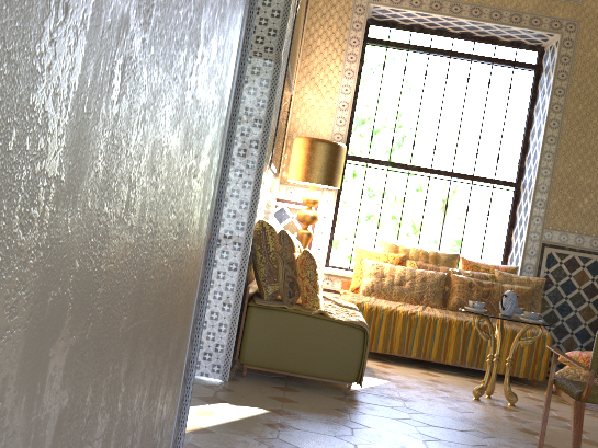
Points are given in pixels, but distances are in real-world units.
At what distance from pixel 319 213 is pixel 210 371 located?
211 inches

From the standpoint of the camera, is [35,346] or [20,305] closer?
[20,305]

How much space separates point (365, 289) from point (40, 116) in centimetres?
1164

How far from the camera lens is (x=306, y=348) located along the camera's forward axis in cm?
961

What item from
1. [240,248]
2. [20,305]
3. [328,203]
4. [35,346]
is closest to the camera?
[20,305]

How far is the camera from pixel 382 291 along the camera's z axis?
13441mm

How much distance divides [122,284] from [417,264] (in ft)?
35.5

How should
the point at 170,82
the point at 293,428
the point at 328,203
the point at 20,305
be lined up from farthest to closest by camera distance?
the point at 328,203, the point at 293,428, the point at 170,82, the point at 20,305

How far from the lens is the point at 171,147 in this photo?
12.2 feet

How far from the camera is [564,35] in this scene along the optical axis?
560 inches

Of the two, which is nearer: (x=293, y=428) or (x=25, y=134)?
(x=25, y=134)

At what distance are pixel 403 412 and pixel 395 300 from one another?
4.28 m

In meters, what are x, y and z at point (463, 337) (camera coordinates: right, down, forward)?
(2.17, 1.50, 12.85)

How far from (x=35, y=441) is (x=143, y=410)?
5.88 ft

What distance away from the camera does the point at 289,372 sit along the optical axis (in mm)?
9713

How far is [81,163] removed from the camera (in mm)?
2377

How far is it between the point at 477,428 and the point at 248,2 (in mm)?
5116

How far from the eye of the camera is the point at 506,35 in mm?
14842

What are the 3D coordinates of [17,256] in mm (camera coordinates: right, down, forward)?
(-577, 67, 1971)

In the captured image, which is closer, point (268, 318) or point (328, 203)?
point (268, 318)

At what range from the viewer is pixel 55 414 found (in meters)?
2.54

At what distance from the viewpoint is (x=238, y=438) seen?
6988 mm

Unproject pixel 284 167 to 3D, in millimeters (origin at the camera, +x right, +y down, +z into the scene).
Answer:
(-211, -836, 14255)
